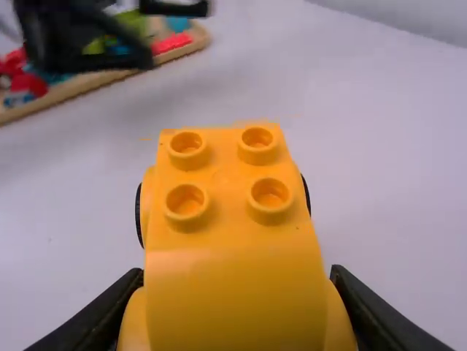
> What's the left-right, up-down, front-back correction to get the jaws on the taxi at (233, 241), in inches? Reply in plain English.
Shift 0.0 inches left, 1.3 inches up and 0.8 inches back.
